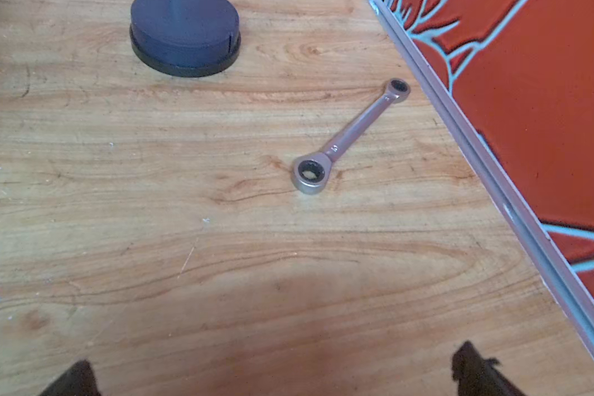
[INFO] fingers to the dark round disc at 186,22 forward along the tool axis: 226 millimetres
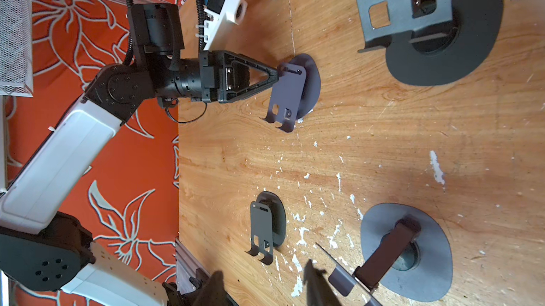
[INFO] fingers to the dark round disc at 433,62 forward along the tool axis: 156 millimetres
